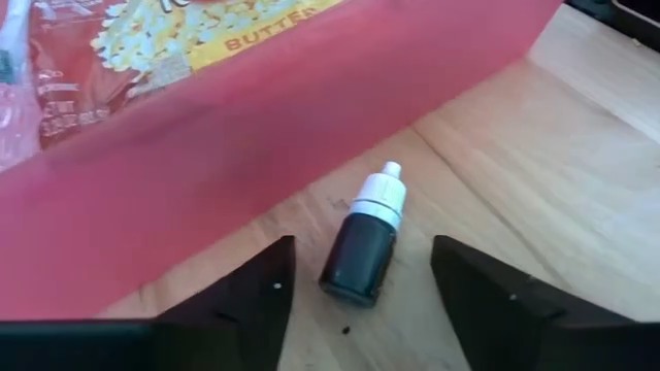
The separation between the fingertips and the small bottle at pixel <363, 247> measures 0.013 m.
